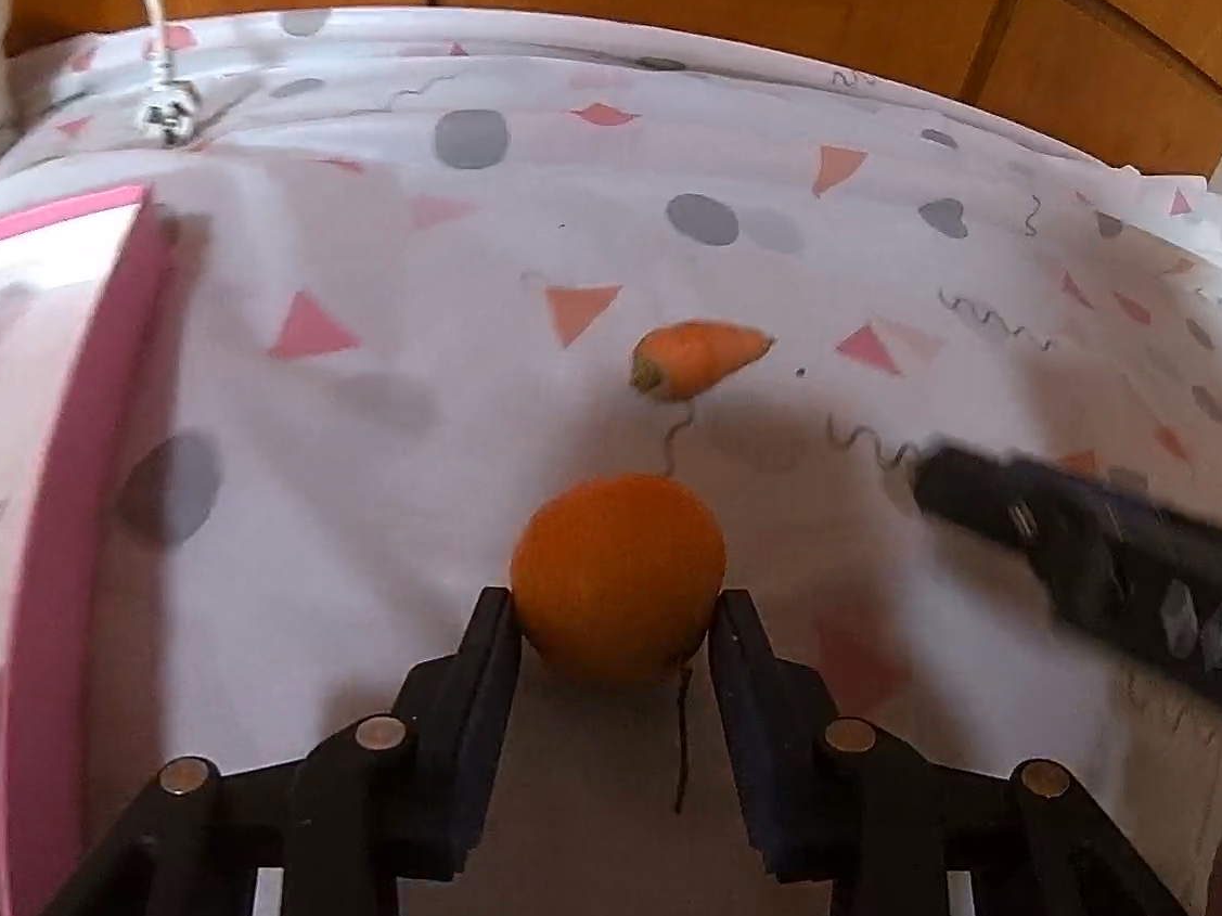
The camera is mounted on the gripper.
In reality, the orange at (619,563) is 36 millimetres wide.
